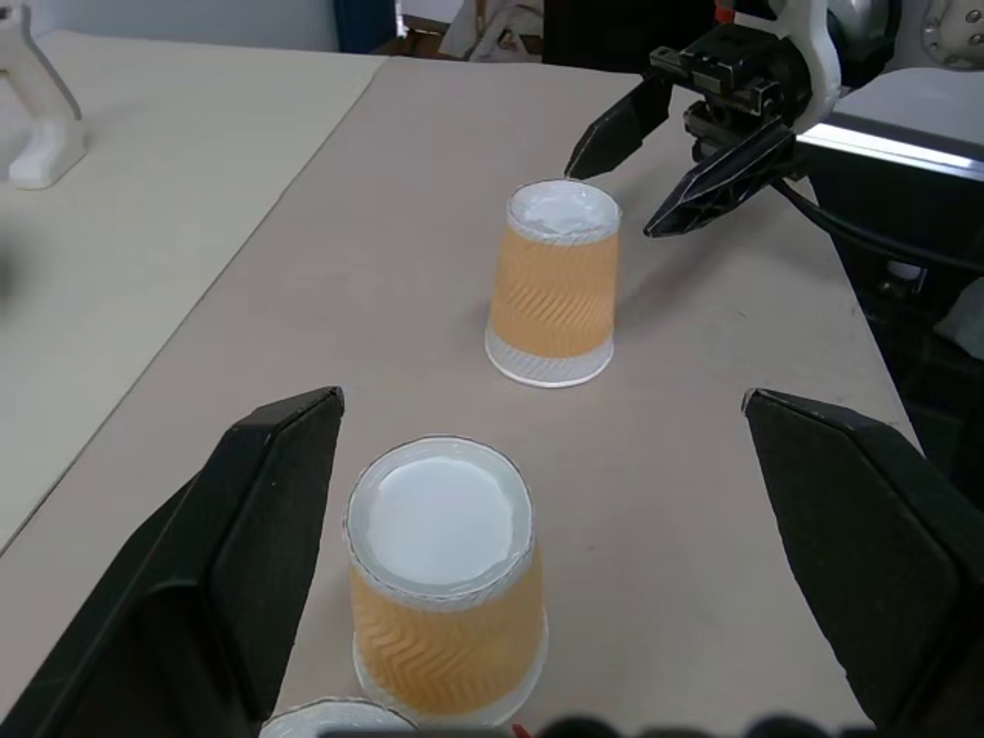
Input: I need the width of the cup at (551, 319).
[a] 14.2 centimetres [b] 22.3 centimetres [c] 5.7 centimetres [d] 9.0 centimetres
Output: [c]
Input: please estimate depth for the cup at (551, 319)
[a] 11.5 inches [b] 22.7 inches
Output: [a]
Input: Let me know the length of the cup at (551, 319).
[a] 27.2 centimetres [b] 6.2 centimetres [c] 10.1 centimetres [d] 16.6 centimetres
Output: [c]
